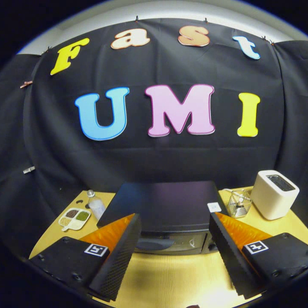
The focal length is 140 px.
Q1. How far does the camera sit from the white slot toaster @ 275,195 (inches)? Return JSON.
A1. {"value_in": 12.9}

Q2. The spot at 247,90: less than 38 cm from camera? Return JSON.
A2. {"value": false}

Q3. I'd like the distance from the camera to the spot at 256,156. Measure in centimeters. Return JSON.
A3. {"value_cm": 70.7}

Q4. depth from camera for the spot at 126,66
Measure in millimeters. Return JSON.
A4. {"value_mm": 596}

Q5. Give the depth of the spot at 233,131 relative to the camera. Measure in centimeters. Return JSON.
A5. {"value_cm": 67.6}

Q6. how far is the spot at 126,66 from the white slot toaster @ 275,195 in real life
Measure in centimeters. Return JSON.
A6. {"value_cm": 94.4}

